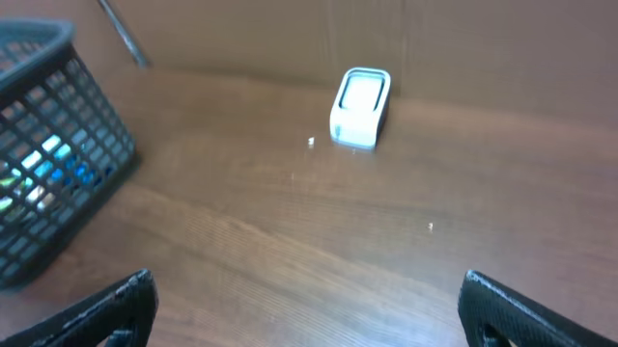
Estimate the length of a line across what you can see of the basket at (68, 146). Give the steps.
True span ≈ 37.8 cm
Edges: (67, 22), (67, 242)
Apparent span = 242 - 22 = 220 px
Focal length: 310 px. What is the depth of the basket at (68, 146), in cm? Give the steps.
Distance = focal length * true span / apparent span = 310 * 37.8 / 220 = 53.3 cm
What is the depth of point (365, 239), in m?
0.473
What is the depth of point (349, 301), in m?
0.422
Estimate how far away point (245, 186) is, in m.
0.585
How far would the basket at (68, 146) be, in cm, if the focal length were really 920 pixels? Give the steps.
Distance = focal length * true span / apparent span = 920 * 37.8 / 220 = 158.1 cm
